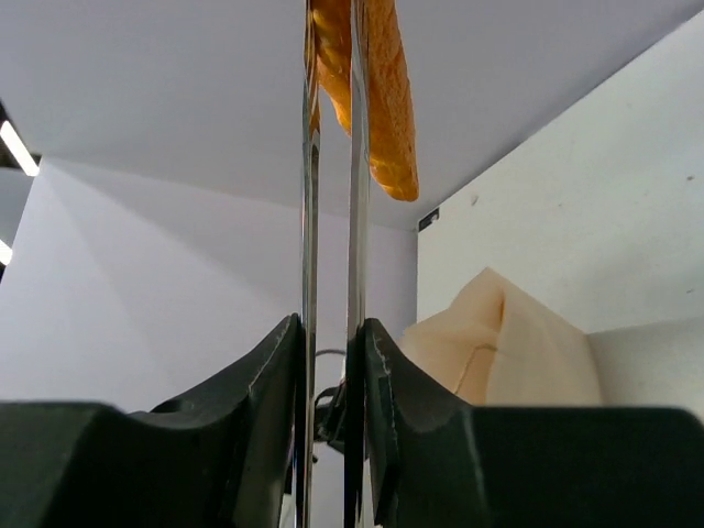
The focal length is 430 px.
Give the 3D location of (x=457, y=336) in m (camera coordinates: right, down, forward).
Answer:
(0.108, 0.068, 0.444)

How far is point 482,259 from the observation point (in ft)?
2.999

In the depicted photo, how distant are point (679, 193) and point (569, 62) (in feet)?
0.878

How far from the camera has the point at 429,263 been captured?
1134 mm

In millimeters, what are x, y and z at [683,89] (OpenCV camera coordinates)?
(433, -237, 557)

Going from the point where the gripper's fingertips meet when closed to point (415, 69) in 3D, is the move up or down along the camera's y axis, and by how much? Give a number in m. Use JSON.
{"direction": "up", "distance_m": 0.341}

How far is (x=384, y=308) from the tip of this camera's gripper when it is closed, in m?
1.040

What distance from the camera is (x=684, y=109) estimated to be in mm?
552

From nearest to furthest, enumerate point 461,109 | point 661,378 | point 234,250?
point 661,378
point 461,109
point 234,250

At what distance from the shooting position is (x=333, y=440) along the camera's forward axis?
566mm

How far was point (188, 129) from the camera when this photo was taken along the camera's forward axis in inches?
33.80

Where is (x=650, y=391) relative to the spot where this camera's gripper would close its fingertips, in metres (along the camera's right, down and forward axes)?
(0.380, 0.134, 0.383)

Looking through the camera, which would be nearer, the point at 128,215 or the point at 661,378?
the point at 661,378

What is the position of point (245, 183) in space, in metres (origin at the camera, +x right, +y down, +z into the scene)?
(-0.260, -0.214, 1.053)

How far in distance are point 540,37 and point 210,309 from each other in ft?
2.771

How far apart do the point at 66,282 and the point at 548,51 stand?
1016 millimetres

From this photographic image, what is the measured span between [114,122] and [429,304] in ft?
2.648

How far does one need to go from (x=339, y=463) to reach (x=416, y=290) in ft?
1.637

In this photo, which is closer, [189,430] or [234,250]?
[189,430]

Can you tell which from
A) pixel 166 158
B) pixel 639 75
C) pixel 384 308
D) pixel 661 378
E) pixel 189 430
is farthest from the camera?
pixel 384 308

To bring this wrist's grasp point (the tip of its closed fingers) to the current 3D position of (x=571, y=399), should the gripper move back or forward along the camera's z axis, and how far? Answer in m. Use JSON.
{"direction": "forward", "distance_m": 0.375}

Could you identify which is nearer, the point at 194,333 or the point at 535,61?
the point at 535,61

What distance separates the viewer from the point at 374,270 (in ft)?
3.948

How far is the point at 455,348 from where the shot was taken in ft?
1.456

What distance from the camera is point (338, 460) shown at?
103.2 centimetres

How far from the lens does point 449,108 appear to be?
780 millimetres

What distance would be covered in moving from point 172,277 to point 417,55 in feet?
2.342
